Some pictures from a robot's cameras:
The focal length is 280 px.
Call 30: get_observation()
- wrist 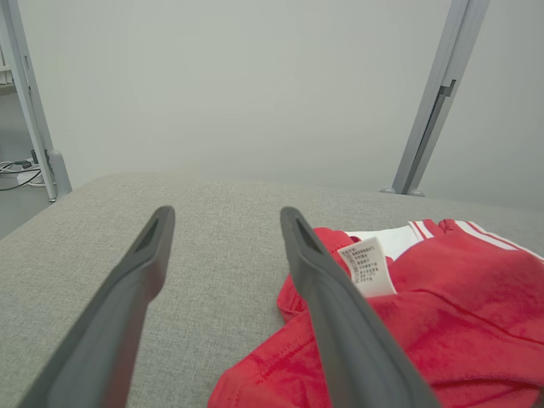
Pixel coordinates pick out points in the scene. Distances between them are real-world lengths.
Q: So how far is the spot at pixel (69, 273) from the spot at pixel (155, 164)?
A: approx. 59.1 centimeters
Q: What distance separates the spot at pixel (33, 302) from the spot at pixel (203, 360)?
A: approx. 15.0 centimeters
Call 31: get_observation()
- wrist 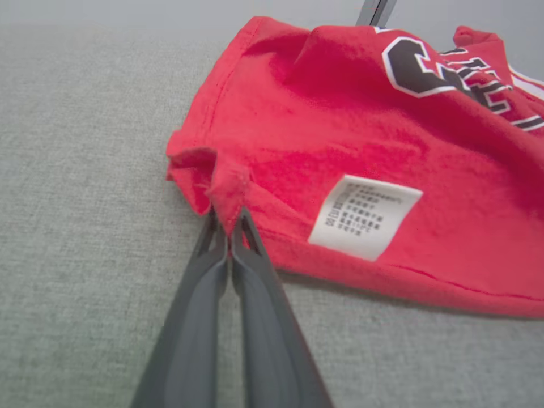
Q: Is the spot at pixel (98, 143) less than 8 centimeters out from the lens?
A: no
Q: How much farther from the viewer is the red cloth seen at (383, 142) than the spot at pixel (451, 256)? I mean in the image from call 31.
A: approx. 2.6 centimeters
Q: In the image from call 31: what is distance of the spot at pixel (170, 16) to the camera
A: approx. 53.5 centimeters
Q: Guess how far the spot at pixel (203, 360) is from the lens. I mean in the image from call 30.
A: approx. 18.2 centimeters
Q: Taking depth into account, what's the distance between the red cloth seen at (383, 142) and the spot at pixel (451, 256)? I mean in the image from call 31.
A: approx. 6.9 centimeters
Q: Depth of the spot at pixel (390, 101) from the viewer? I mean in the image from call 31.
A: approx. 18.1 centimeters
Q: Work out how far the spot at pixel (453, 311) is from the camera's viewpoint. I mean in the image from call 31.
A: approx. 13.3 centimeters
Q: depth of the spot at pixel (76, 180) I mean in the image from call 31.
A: approx. 12.9 centimeters
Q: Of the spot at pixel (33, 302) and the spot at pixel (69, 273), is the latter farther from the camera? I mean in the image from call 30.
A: yes
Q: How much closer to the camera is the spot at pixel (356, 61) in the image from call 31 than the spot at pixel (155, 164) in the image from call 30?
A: 59.3 centimeters
